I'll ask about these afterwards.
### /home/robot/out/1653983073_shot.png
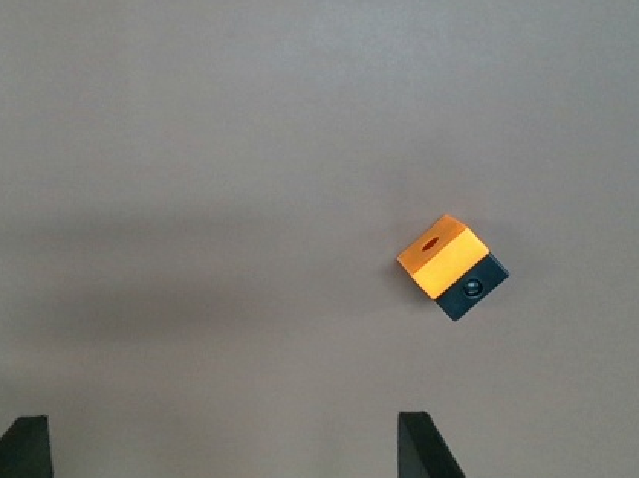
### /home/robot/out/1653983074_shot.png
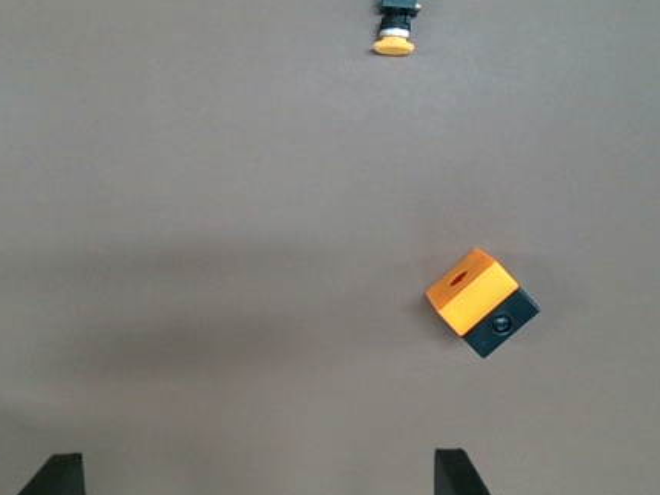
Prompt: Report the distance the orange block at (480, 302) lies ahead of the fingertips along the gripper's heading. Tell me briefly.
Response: Roughly 0.383 meters ahead of the tips.

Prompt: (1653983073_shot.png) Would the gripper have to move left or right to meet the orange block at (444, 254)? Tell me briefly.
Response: I'd say right.

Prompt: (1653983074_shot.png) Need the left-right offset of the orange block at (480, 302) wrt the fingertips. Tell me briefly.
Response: Close to 0.182 meters to the right.

